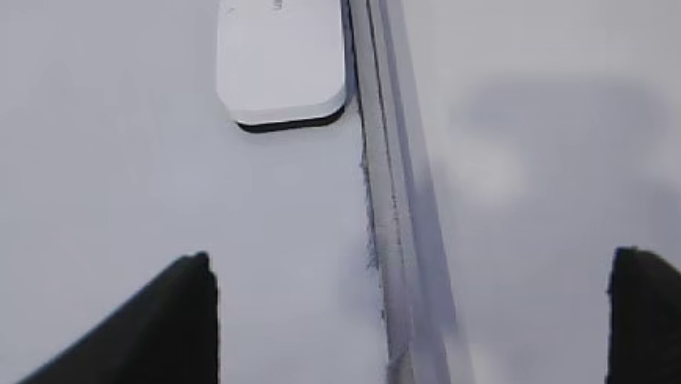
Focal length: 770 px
lateral move to align with the eraser @ (284, 25)	left 56 millimetres
